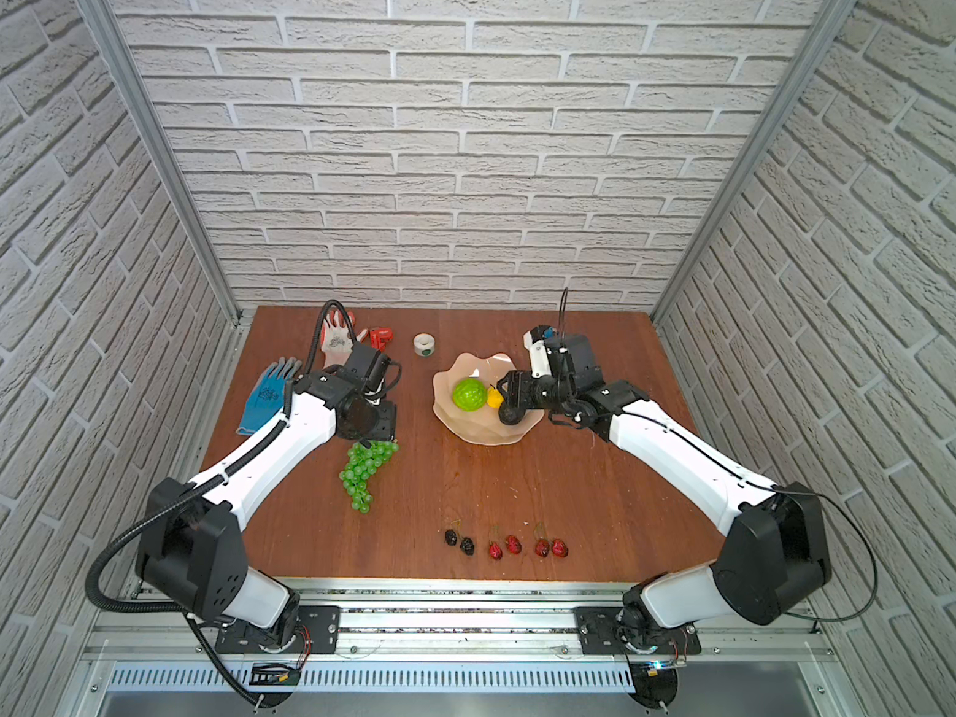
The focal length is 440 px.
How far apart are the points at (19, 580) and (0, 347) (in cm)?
31.8
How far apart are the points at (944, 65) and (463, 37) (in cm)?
66.8
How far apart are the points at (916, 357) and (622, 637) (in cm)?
59.8
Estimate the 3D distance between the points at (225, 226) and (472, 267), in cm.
61.9
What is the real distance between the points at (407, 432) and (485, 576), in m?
0.338
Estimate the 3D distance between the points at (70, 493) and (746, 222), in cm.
136.7
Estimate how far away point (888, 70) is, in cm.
65.9
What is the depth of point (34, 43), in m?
0.623
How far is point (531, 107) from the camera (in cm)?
86.9
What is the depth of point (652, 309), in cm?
128.2
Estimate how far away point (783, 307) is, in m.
0.849
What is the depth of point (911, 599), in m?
0.620
